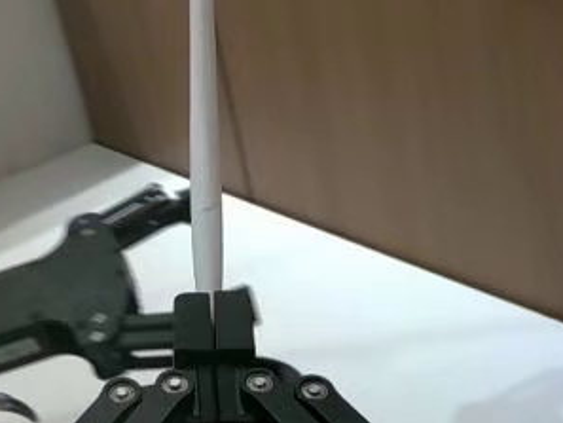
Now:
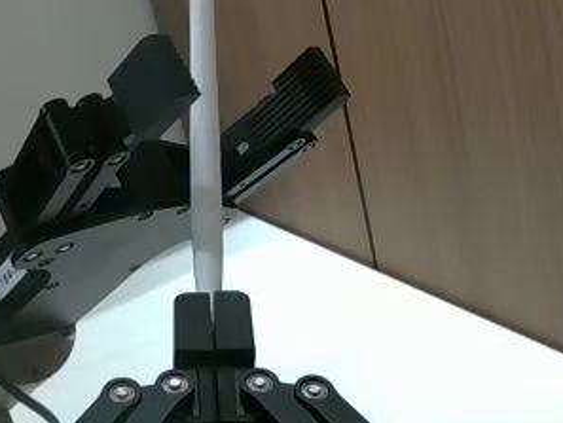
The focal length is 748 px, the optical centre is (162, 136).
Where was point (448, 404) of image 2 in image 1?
[305, 310]
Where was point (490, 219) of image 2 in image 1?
[342, 151]
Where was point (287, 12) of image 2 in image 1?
out of view
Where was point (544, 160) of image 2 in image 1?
[382, 95]
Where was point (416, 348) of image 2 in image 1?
[282, 267]
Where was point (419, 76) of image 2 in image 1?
[282, 26]
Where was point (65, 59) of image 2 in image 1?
out of view
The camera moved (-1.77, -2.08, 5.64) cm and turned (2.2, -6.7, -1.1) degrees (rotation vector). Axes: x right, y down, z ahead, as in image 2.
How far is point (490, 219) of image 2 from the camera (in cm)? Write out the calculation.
Same point in image 1: (342, 151)
Lens distortion: small
Corrected for the turn = (342, 151) rotated by (-2.2, 6.7, 1.1) degrees = (437, 185)
Disparity in x = 437 − 490 = -53 px
Pixels from centre = 437 − 162 = 275 px
Depth = (focal length × move right − pixels from centre × move ahead) / disparity = (748 × (-1.77) − 275 × 5.64) / (-53) = (-1323.96 − 1551) / (-53) = -2874.96 / (-53) = 54.2 cm
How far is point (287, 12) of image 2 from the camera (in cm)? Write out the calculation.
Same point in image 1: out of view, so can't triangulate
Depth by eye ≈ 68.4 cm
